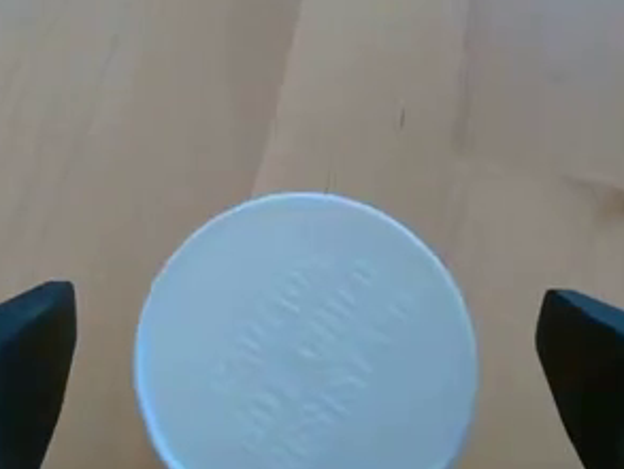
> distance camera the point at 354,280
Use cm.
The camera is 9.6 centimetres from the point at 354,280.
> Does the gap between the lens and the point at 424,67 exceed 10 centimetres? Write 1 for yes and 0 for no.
1
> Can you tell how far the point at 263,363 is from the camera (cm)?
9.0 centimetres from the camera.
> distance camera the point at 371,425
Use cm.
Roughly 8.9 centimetres from the viewpoint.
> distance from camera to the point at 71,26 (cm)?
It's about 18.7 centimetres away.
